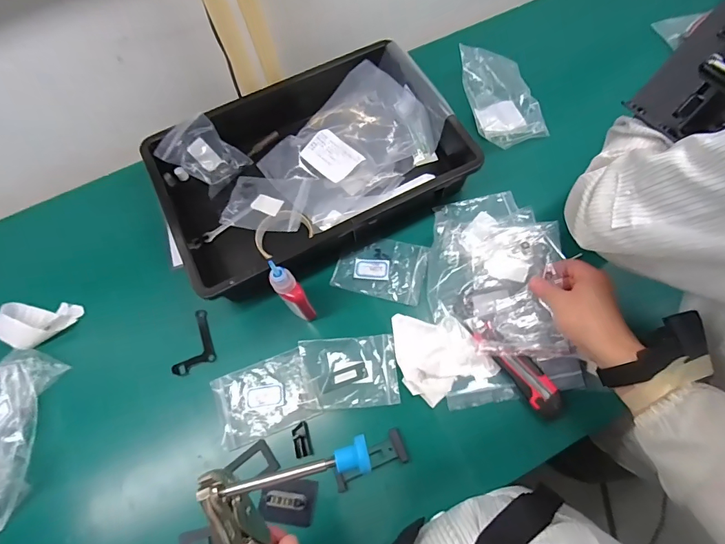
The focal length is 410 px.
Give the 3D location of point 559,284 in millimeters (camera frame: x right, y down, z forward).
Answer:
(257, 17, 517)

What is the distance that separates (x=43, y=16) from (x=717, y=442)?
107.7cm

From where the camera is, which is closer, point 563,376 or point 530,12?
point 563,376

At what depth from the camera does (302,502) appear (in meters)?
0.489

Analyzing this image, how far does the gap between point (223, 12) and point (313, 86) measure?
23.6 centimetres

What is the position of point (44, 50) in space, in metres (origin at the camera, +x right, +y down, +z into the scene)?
(-0.566, -0.396, 0.763)

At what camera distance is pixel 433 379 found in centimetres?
53.7

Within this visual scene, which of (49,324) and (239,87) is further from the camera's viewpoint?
(239,87)

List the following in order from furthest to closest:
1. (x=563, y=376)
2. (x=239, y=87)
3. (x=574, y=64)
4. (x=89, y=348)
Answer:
(x=574, y=64)
(x=239, y=87)
(x=89, y=348)
(x=563, y=376)

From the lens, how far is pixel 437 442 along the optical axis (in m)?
0.526

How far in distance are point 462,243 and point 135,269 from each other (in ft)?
1.619

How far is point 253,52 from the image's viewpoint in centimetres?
61.7

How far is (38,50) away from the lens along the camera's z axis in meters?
0.759

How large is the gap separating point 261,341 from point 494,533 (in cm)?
38.1

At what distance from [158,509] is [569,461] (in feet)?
3.399

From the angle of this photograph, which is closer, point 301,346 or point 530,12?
point 301,346

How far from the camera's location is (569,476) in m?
1.103

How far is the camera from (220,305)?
0.615m

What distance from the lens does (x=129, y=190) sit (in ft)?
2.034

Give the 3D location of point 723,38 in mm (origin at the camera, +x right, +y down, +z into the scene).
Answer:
(347, -224, 373)

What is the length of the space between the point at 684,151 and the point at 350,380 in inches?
17.31

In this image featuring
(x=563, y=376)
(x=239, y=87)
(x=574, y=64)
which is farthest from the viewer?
(x=574, y=64)

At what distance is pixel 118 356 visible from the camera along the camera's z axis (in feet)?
1.953
